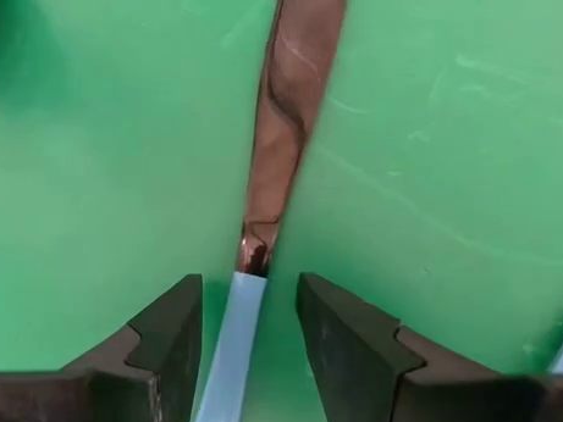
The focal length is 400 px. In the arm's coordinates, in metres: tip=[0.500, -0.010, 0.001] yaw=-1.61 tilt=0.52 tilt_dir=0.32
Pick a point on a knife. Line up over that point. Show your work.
Knife: at (287, 116)
Where the gripper would land: (259, 292)
Error right in the picture ≈ 0.009 m
Error up in the picture ≈ 0.048 m
Picture right, in the arm's axes = (cos(yaw), sin(yaw)) = (cos(-1.61), sin(-1.61)) = (-0.039, -0.999)
Picture up, in the arm's axes = (-sin(yaw), cos(yaw)) = (0.999, -0.039)
Move = error right · picture right + error up · picture up = 0.009 · (-0.039, -0.999) + 0.048 · (0.999, -0.039) = (0.048, -0.011) m
Target = tip + move = (0.500, -0.010) + (0.048, -0.011) = (0.548, -0.021) m
Distance to move = √(0.048² + (-0.011)²) = 0.049 m
Already lined up (within 0.02 m)? 0.049 ≥ 0.02, so no
